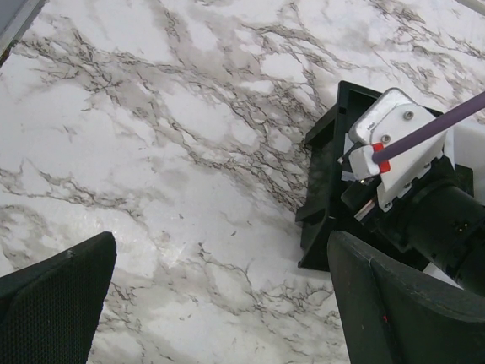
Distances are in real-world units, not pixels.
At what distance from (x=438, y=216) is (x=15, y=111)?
0.38m

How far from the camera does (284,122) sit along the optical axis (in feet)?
1.38

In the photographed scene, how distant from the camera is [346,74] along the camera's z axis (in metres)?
0.47

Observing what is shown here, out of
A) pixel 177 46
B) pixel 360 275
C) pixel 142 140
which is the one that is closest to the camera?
pixel 360 275

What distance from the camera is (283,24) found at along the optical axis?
46.1 cm

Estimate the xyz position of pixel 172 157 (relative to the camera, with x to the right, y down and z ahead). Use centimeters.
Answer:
(-7.2, -2.5, 37.6)

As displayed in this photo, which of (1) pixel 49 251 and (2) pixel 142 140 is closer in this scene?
(1) pixel 49 251

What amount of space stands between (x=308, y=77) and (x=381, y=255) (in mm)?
368

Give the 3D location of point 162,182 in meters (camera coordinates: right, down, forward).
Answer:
(-0.080, 0.001, 0.366)

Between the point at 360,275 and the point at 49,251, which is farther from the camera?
the point at 49,251

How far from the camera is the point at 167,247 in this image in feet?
1.15

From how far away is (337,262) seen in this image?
0.14 meters

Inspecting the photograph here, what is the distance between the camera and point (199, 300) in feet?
1.12

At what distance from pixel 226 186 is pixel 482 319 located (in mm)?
327

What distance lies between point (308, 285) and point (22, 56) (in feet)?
1.22

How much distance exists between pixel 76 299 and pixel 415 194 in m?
0.25

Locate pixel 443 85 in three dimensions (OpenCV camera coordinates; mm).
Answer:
(274, -132, 502)

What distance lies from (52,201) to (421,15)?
0.54 meters

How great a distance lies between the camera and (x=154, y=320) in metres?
0.33

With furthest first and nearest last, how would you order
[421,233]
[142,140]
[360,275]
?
1. [142,140]
2. [421,233]
3. [360,275]

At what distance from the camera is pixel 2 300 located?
7.7 cm

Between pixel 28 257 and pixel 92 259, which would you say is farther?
pixel 28 257

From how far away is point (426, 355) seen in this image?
0.07 meters
